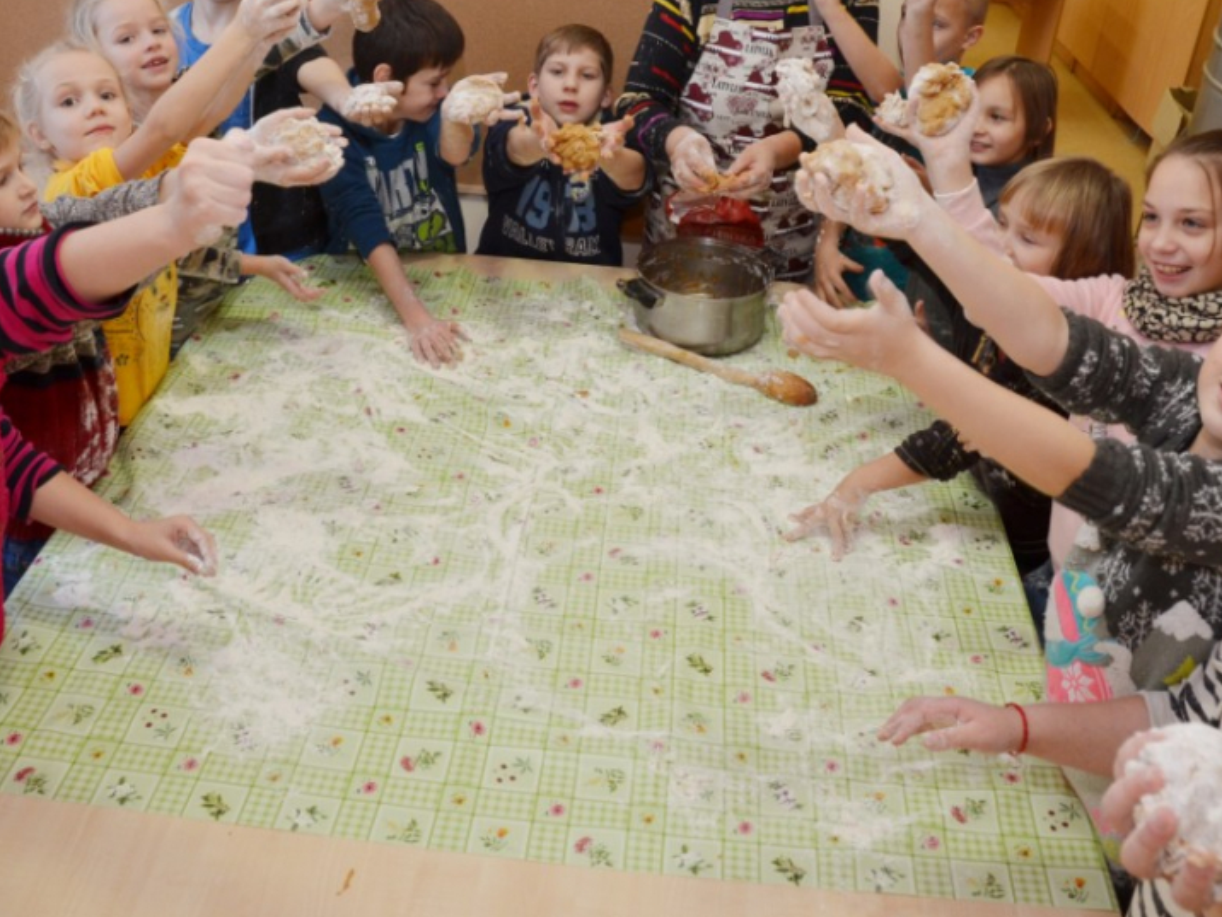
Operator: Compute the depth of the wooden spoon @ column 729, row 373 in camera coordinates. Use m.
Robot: The wooden spoon @ column 729, row 373 sits about 2.102 m away.
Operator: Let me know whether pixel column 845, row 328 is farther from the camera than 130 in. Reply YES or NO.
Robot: NO
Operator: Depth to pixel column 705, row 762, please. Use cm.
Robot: Estimated at 146.5 cm.
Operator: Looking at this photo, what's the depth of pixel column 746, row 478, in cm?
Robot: Around 188.0 cm.
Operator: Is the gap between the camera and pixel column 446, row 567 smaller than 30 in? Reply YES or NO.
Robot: NO
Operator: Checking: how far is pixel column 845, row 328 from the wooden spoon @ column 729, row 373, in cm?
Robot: Just about 75.2 cm.
